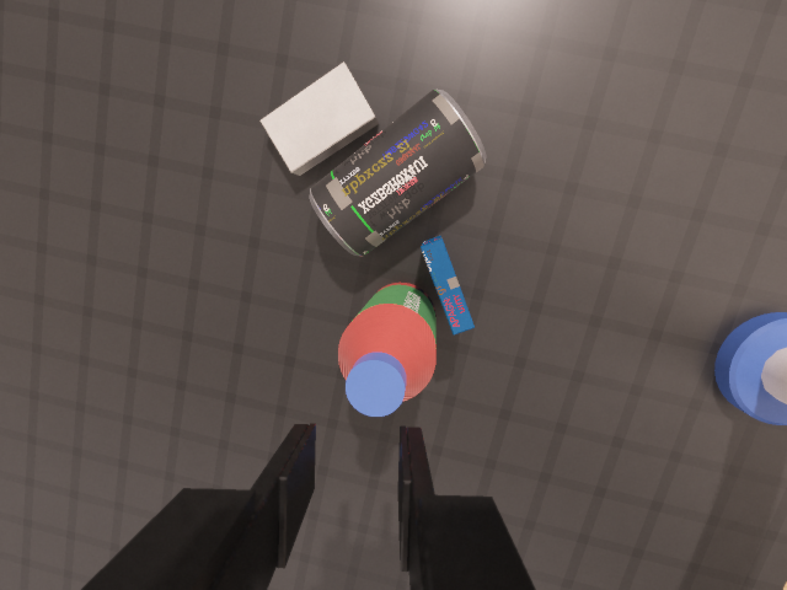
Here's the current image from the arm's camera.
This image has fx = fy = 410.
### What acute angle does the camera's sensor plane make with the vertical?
about 79 deg

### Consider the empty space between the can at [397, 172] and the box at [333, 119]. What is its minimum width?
about 1.6 cm

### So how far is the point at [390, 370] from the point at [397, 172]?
about 14.3 cm

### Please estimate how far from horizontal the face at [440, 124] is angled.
about 9 deg

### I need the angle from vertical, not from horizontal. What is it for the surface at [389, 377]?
about 90 deg

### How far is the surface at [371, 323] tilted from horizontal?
about 61 deg

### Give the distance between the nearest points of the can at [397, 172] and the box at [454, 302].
about 1.9 cm

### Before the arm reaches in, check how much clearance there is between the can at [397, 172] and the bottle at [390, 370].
about 3.1 cm

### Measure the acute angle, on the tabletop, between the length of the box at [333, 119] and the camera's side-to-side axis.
about 31 deg

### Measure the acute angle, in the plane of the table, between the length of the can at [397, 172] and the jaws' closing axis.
about 38 deg

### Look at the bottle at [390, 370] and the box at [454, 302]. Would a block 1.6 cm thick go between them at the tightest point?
no

